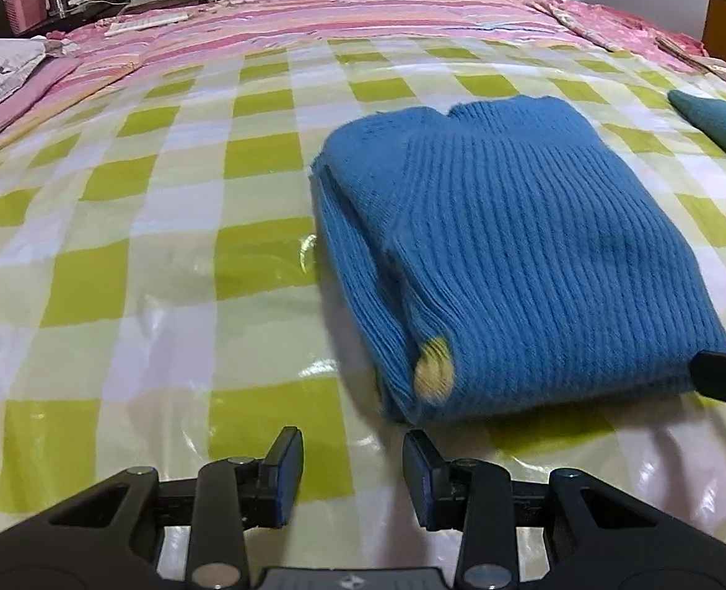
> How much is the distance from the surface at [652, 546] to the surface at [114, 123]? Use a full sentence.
The direct distance between the surface at [652, 546] and the surface at [114, 123] works out to 19.9 inches.
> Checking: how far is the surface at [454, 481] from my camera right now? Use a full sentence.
The surface at [454, 481] sits 4.0 inches from the camera.
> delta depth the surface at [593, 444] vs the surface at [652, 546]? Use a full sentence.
With the surface at [652, 546] set to zero depth, the surface at [593, 444] sits at 4.4 inches.
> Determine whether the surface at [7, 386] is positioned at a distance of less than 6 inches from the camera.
Nope.
